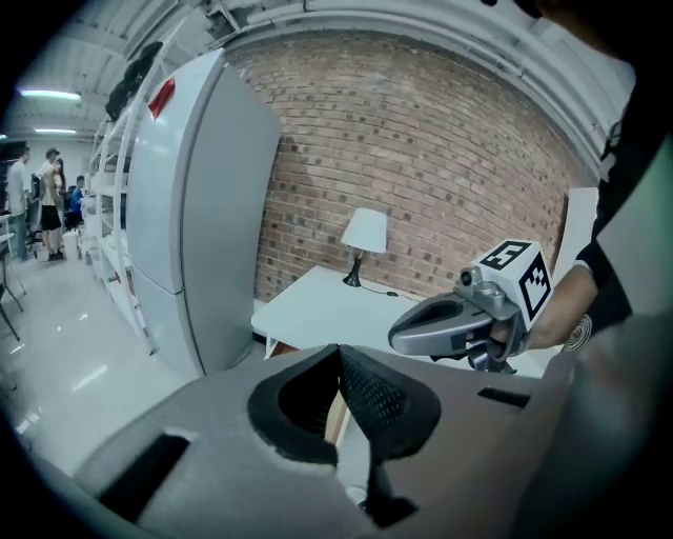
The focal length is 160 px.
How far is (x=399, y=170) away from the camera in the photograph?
0.74 m

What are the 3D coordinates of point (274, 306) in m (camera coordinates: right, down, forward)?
(-0.186, 0.126, 0.466)

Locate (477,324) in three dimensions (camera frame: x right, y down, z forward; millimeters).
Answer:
(131, 54, 112)

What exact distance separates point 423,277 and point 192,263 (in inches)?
44.15

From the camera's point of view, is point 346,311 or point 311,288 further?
point 311,288

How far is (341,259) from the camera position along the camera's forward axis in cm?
91.7

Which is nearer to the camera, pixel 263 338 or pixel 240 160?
pixel 240 160

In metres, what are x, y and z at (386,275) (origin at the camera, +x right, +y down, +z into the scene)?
(0.296, 0.053, 0.894)

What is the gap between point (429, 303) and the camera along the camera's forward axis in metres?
0.18

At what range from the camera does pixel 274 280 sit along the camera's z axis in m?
1.03

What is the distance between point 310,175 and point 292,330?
0.81m

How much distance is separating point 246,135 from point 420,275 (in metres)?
1.12

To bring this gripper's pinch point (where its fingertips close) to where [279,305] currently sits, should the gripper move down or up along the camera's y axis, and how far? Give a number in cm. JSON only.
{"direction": "down", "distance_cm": 7.2}

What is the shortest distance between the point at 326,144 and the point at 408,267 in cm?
83.9

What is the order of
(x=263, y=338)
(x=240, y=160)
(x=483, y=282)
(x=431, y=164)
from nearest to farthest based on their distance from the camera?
(x=483, y=282) < (x=240, y=160) < (x=431, y=164) < (x=263, y=338)

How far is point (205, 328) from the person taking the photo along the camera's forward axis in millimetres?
611

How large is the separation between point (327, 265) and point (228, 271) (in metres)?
0.54

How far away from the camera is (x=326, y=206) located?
85.4cm

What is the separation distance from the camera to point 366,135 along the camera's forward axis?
71.5 centimetres

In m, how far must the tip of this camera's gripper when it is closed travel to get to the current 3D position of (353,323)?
0.42

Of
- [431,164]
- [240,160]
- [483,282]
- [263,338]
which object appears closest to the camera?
[483,282]

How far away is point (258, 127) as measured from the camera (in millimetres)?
545

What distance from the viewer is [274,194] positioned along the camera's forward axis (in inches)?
34.63

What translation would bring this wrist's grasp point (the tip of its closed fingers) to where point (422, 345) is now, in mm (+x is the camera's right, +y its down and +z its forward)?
(73, 21, 19)

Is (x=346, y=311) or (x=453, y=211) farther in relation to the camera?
(x=453, y=211)

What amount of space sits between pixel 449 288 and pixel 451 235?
0.33 metres

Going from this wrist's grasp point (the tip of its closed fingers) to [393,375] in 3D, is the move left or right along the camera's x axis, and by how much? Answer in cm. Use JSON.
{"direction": "right", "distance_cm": 1.8}
